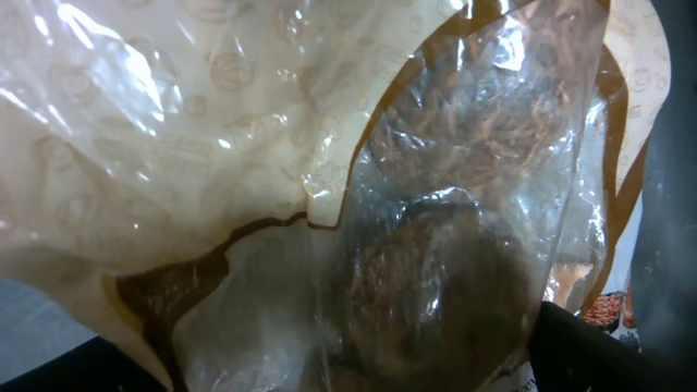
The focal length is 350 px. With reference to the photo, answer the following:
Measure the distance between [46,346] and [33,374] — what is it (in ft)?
0.143

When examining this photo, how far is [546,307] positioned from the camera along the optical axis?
0.086 meters

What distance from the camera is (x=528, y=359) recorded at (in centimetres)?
8.8

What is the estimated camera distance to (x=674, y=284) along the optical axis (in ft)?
0.408

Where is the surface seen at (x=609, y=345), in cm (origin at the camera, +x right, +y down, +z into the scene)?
(5.2, 3.0, 7.0)

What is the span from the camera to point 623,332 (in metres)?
0.127

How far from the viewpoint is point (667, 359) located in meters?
0.126

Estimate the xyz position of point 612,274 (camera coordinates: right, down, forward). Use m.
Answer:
(0.090, 0.027, 0.120)

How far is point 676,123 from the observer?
10.7cm

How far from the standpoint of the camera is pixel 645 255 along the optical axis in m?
0.122

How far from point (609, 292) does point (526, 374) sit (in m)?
0.058

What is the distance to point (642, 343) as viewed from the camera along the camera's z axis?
12.8cm

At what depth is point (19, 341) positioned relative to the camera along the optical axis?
0.092 m

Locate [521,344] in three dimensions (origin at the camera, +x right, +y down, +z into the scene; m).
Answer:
(0.042, 0.036, 0.086)
